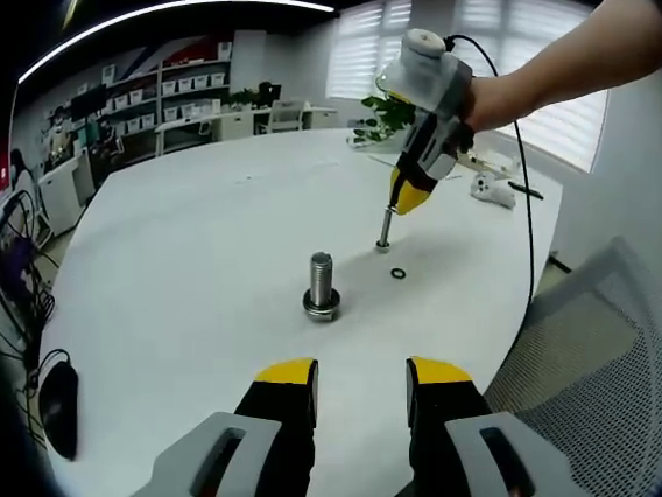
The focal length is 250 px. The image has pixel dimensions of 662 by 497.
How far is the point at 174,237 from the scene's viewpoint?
34.0cm

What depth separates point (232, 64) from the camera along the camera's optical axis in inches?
153.41

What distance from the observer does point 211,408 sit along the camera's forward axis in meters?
0.150

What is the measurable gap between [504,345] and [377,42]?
4223 mm

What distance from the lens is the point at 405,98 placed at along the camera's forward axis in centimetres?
19.0

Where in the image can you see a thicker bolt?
(322, 285)

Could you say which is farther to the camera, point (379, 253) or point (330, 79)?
point (330, 79)

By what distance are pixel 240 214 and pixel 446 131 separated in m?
0.342

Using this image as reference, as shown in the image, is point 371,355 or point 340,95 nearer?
point 371,355

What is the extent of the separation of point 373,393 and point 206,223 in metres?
0.354

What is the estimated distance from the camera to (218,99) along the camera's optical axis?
2.597m

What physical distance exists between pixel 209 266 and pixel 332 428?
23.9cm

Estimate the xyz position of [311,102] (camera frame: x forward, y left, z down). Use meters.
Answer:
(4.227, 0.443, -2.856)

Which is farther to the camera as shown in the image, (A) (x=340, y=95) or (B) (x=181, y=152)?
(A) (x=340, y=95)

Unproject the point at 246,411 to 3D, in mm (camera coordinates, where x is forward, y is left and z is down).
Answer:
(67, 30, 54)

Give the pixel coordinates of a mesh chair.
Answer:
(600, 351)

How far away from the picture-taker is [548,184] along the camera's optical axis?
989 mm

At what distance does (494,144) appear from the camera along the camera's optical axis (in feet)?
6.399

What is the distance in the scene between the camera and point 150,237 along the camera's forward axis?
1.104 feet
